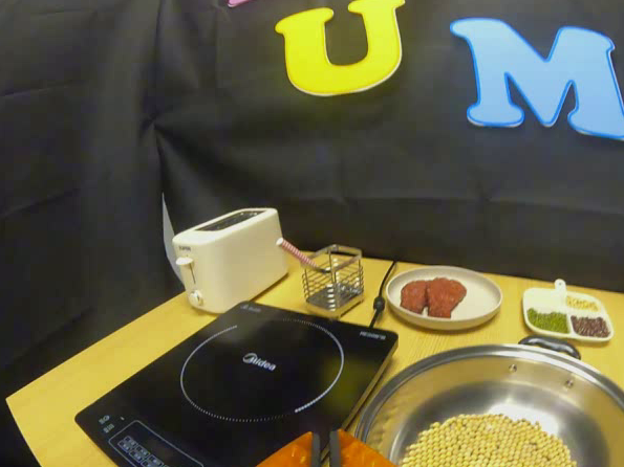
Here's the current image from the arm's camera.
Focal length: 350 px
Need depth of the surface at [331, 184] from the camera.
(1) 308.2 centimetres
(2) 157.1 centimetres
(3) 80.0 centimetres
(4) 604.7 centimetres
(3)
Camera-to-surface at [61, 173] range?
(1) 52.4 centimetres
(2) 87.8 centimetres
(3) 246.6 centimetres
(4) 147.1 centimetres
(2)
What's the depth of the surface at [270, 97] in this frame?
(1) 18.3 centimetres
(2) 167.0 centimetres
(3) 79.9 centimetres
(4) 38.2 centimetres
(3)
Estimate depth: the surface at [533, 393].
(1) 27.1 centimetres
(2) 38.0 centimetres
(3) 19.3 centimetres
(4) 53.3 centimetres
(1)
Find the distance between the surface at [284, 320] and the camera.
(1) 44.3 centimetres
(2) 21.7 centimetres
(1)
Are the camera and the surface at [543, 236] less than 30 centimetres apart?
(1) No
(2) Yes
(1)
